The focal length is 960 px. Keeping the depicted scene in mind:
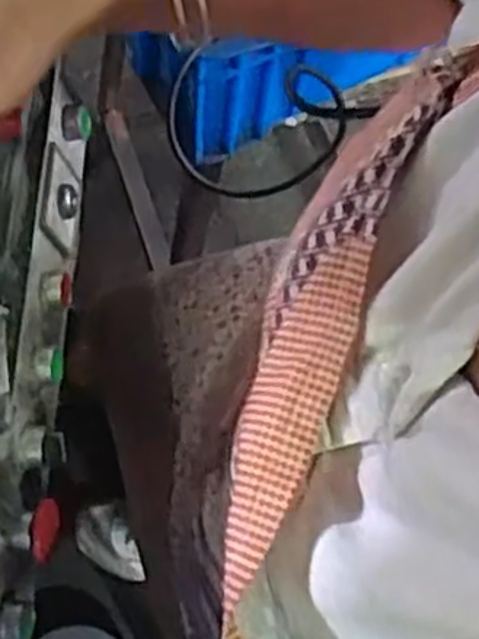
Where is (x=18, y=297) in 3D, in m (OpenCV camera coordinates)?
(-0.135, -0.014, 0.577)

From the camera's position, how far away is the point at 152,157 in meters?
1.369

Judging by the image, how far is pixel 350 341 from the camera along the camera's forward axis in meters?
0.271

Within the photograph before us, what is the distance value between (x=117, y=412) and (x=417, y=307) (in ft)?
2.361

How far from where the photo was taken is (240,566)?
10.39 inches

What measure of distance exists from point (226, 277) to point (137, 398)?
0.315m

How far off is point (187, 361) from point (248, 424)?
0.351 meters

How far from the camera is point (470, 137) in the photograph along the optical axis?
0.809 feet

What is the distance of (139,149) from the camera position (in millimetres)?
1356

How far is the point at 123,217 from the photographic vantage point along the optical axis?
1382 millimetres

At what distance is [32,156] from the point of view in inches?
23.57

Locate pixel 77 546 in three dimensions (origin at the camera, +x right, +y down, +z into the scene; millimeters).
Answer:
(-207, 285, 1252)

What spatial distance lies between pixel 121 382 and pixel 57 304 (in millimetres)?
306

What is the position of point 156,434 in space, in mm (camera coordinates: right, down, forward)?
(-82, 110, 952)

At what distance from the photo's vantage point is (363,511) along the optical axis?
27.0 centimetres

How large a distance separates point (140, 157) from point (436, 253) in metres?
1.152

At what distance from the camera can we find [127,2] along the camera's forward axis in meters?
0.384
